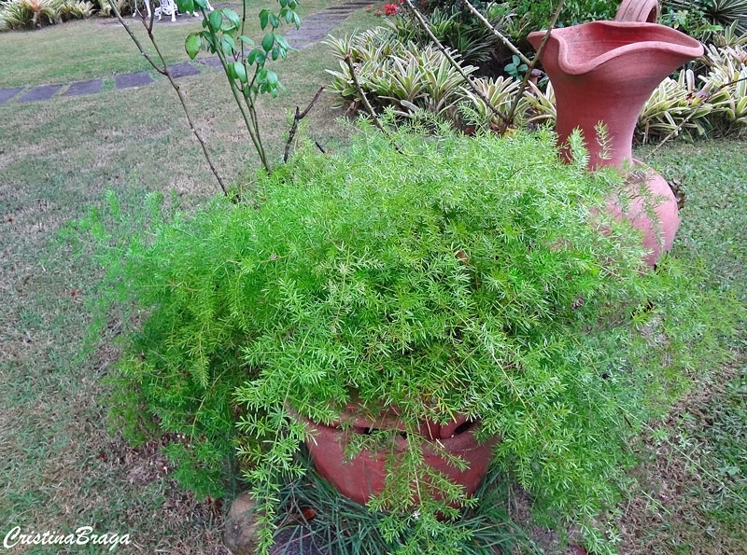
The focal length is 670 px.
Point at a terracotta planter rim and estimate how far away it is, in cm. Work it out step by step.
Location: (636, 44)
Opposite edges: (533, 46), (699, 42)
Span in pixels = sqrt((699 - 533)^2 + (46 - 42)^2) = 166 px
Actual span ≈ 37.9 cm
Distance from the camera = focal length * actual span / span in pixels = 670 * 37.9 / 166 = 153.0 cm
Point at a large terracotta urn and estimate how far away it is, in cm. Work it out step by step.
Location: (616, 103)
Opposite edges: (599, 22), (652, 265)
Span in pixels = sqrt((652 - 599)^2 + (265 - 22)^2) = 249 px
Actual span ≈ 56.8 cm
Distance from the camera = focal length * actual span / span in pixels = 670 * 56.8 / 249 = 152.8 cm
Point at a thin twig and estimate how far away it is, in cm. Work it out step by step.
Location: (366, 102)
Opposite edges: (345, 55), (400, 153)
Span in pixels = sqrt((400 - 345)^2 + (153 - 55)^2) = 112 px
Actual span ≈ 26.0 cm
Distance from the camera = focal length * actual span / span in pixels = 670 * 26.0 / 112 = 155.5 cm
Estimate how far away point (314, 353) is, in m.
1.021
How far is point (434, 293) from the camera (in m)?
1.053
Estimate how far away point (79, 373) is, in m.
1.719
